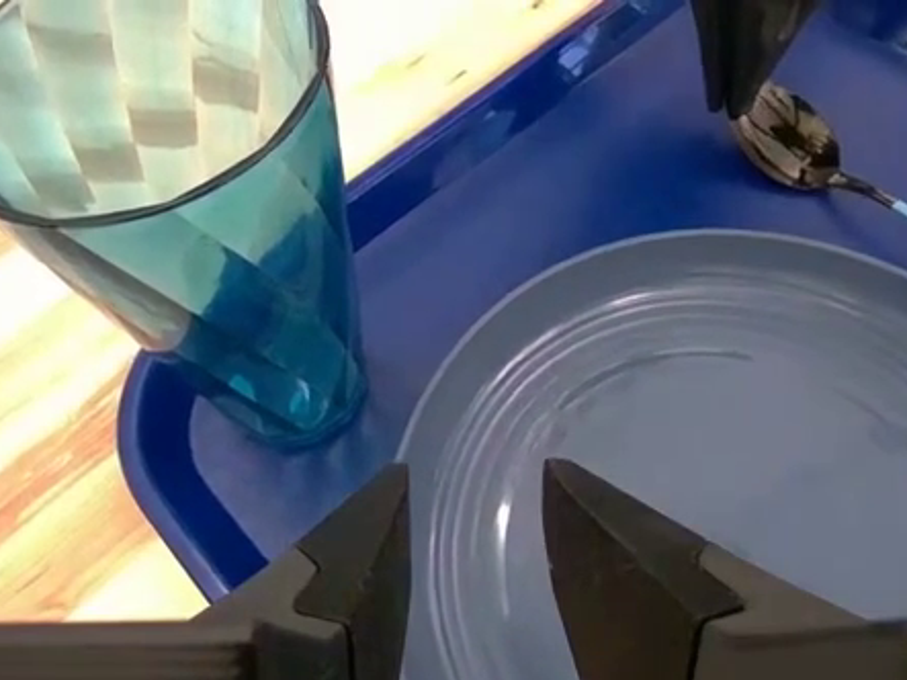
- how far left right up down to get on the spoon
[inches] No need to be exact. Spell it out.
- Right: seven inches, up: two inches
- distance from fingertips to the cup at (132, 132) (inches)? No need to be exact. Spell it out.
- Six inches
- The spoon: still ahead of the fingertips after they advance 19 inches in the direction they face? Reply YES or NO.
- NO
